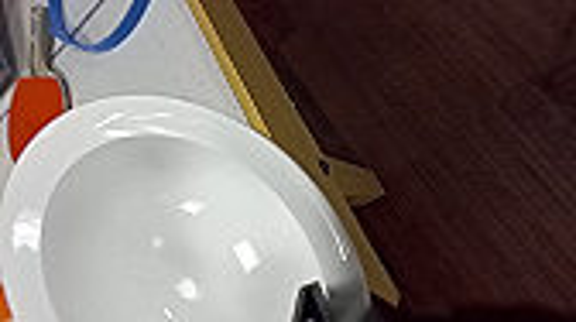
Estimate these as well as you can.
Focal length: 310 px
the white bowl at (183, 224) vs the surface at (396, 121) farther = the surface at (396, 121)
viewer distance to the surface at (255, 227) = 14 centimeters
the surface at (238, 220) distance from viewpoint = 15 centimeters
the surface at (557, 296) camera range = 78 centimeters
